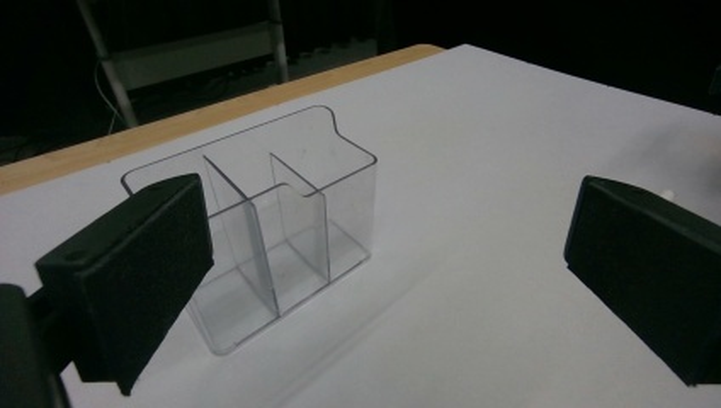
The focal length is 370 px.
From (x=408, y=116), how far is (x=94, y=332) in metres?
0.44

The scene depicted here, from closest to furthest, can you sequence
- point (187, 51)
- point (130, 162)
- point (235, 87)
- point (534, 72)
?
point (130, 162) → point (534, 72) → point (187, 51) → point (235, 87)

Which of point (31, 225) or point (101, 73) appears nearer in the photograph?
point (31, 225)

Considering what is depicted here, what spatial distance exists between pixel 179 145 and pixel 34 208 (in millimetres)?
138

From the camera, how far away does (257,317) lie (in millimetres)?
225

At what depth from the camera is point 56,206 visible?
0.33m

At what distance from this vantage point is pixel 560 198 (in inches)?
13.41

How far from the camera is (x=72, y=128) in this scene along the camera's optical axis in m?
1.56

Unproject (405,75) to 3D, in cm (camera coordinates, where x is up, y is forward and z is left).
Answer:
(19.9, 57.0, -6.9)

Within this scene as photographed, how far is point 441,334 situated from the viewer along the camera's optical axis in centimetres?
23.4

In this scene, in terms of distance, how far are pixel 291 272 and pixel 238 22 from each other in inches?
76.18

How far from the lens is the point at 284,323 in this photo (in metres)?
0.24

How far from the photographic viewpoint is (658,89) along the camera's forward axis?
61.6cm

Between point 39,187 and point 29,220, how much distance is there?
0.05 metres

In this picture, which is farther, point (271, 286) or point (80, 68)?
point (80, 68)

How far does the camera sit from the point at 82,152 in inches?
16.74

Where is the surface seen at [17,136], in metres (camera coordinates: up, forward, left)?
(0.277, 1.505, 1.407)

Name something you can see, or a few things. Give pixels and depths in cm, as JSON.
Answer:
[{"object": "organiser", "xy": [281, 221], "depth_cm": 19.5}]
